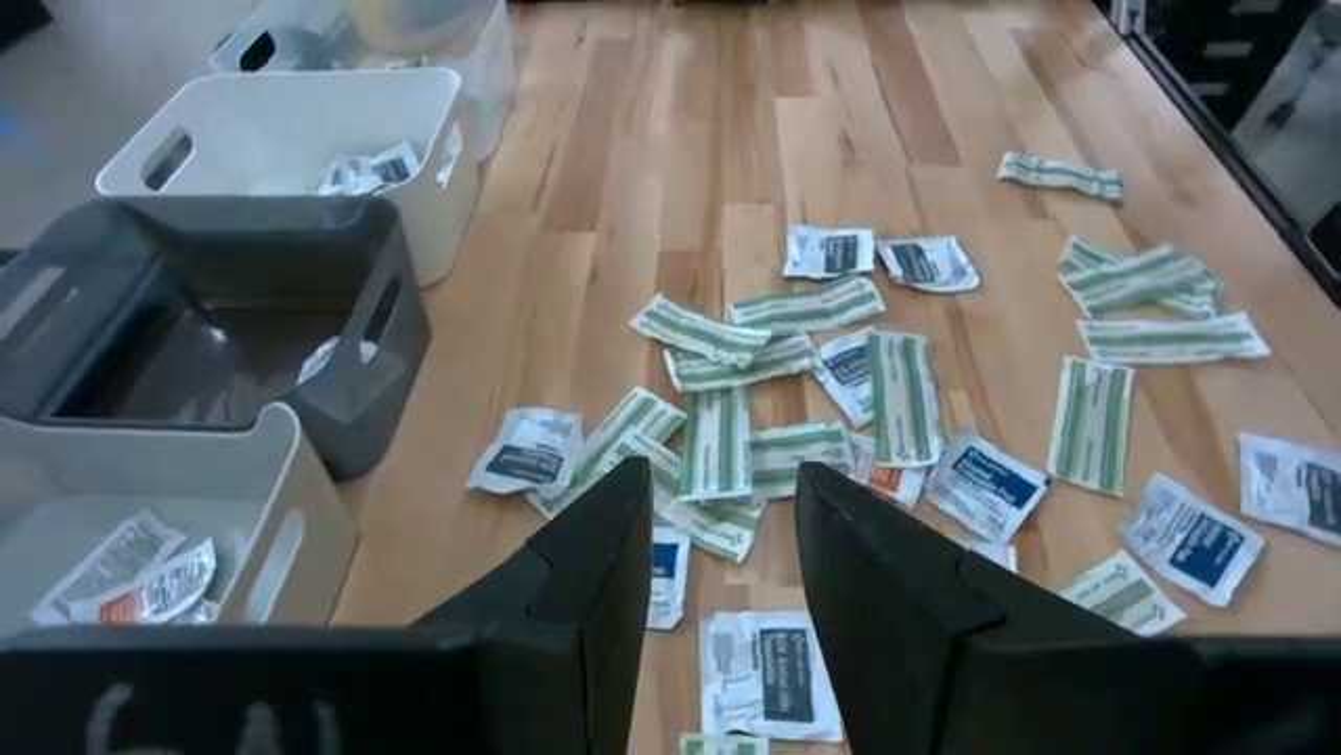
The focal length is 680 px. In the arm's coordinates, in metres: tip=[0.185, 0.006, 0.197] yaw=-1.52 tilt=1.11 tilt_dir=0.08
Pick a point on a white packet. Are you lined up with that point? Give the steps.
White packet: pixel (1195, 544)
Going straight down, the gripper lands: below the picture
Offset right in the picture ≈ 0.215 m
Offset up in the picture ≈ 0.097 m
Picture right, in the arm's axes = (cos(yaw), sin(yaw)) = (cos(-1.52), sin(-1.52)) = (0.051, -0.999)
Picture up, in the arm's axes = (-sin(yaw), cos(yaw)) = (0.999, 0.051)
Move = offset right × picture right + offset up × picture up = 0.215 × (0.051, -0.999) + 0.097 × (0.999, 0.051) = (0.108, -0.210) m
Target = tip + move = (0.185, 0.006) + (0.108, -0.210) = (0.293, -0.204) m
Length of the move = √(0.108² + (-0.210)²) = 0.236 m
Lined up (within 0.02 m)? 0.236 ≥ 0.02, so no
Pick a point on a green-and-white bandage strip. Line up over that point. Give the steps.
Green-and-white bandage strip: pixel (826, 307)
Going straight down, the gripper lands: below the picture
Offset right in the picture ≈ 0.070 m
Offset up in the picture ≈ 0.254 m
Picture right, in the arm's axes = (cos(yaw), sin(yaw)) = (cos(-1.52), sin(-1.52)) = (0.051, -0.999)
Picture up, in the arm's axes = (-sin(yaw), cos(yaw)) = (0.999, 0.051)
Move = offset right × picture right + offset up × picture up = 0.070 × (0.051, -0.999) + 0.254 × (0.999, 0.051) = (0.257, -0.057) m
Target = tip + move = (0.185, 0.006) + (0.257, -0.057) = (0.442, -0.051) m
Length of the move = √(0.257² + (-0.057)²) = 0.263 m
Lined up to begin with (within 0.02 m)? 0.263 ≥ 0.02, so no
